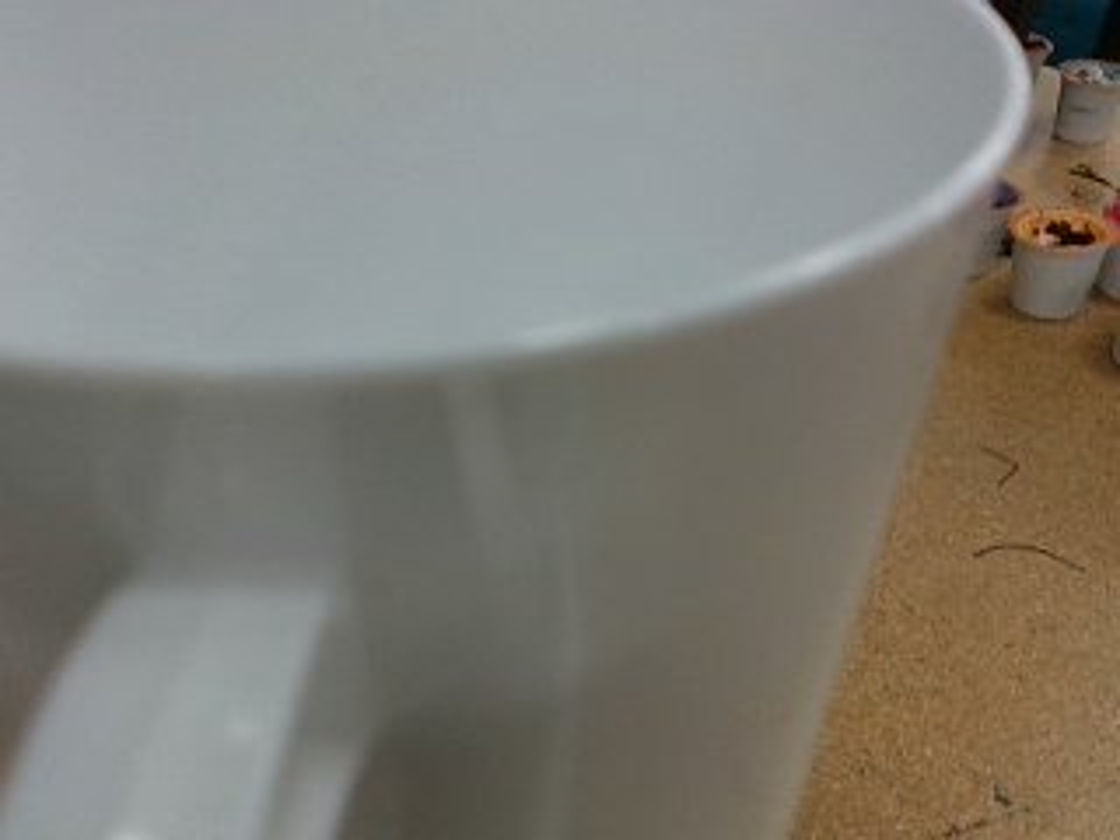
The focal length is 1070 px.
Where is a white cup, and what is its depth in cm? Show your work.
Position in the image: (1090, 82)
Edges: (1083, 142), (1093, 59)
Size in pixels = √((1093 - 1083)² + (142 - 59)²) = 84 px
Real size ≈ 5.7 cm
Distance = focal length × real size / size in pixels = 1070 × 5.7 / 84 = 72.6 cm
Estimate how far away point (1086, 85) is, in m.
0.703
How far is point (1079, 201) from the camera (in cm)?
65.3
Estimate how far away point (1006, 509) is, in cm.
43.5
